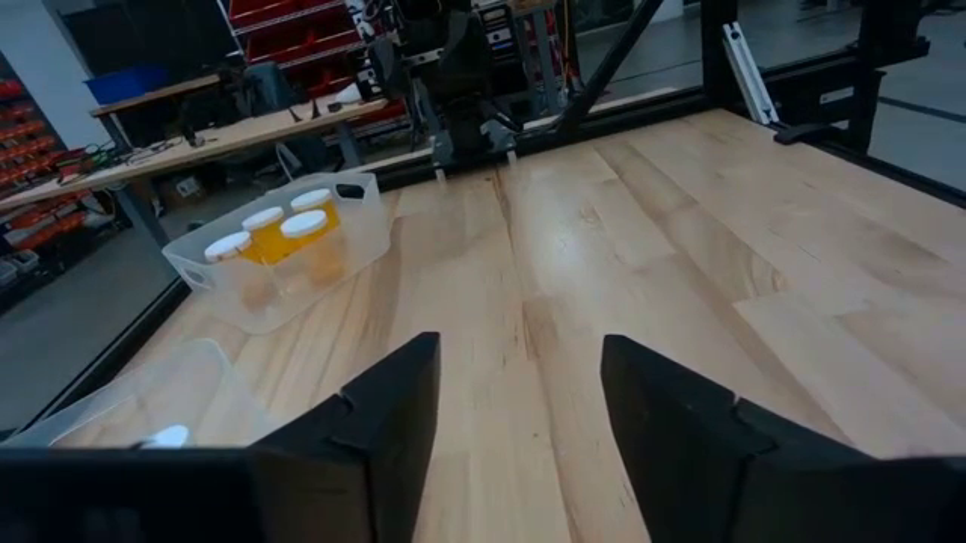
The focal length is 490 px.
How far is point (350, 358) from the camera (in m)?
0.39
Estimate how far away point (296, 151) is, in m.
2.96
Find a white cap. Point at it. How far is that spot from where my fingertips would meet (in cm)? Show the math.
Where the fingertips would meet: at (532, 362), depth ≈ 11.0 cm
White cap: at (307, 223), depth ≈ 48.2 cm
Forward = object depth − fingertip depth = 48.2 − 11.0 = 37.2 cm
Right of the fingertips ≈ -18.8 cm
Down from the fingertips ≈ -7.1 cm
Distance = √(forward² + right² + down²) = √(37.2² + (-18.8)² + (-7.1)²) = 42.3 cm
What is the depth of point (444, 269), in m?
0.48
